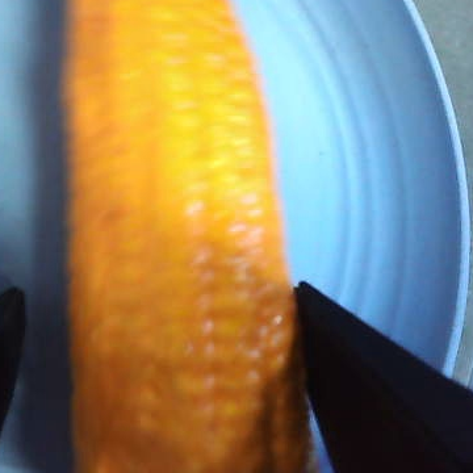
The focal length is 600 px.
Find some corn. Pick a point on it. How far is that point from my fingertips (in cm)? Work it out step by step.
Where the fingertips would meet: at (166, 301), depth ≈ 12.3 cm
Corn: at (187, 368), depth ≈ 10.0 cm
Ahead = object depth - fingertip depth = 10.0 - 12.3 = -2.3 cm
Right of the fingertips ≈ 0.3 cm
Down from the fingertips ≈ 0.6 cm
Straight-line distance = √(ahead² + right² + down²) = √((-2.3)² + 0.3² + 0.6²) = 2.4 cm
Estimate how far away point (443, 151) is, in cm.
19.9
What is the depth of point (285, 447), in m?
0.101
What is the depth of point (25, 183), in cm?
14.6
